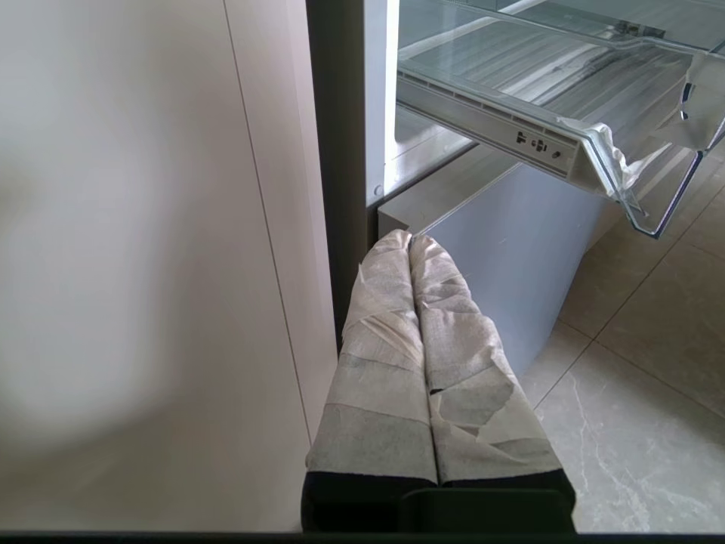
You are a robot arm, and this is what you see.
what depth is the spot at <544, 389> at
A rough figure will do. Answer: Close to 1259 mm.
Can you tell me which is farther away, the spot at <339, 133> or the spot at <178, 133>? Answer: That would be the spot at <339, 133>.
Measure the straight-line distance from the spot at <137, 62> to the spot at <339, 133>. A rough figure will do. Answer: I get 202 mm.
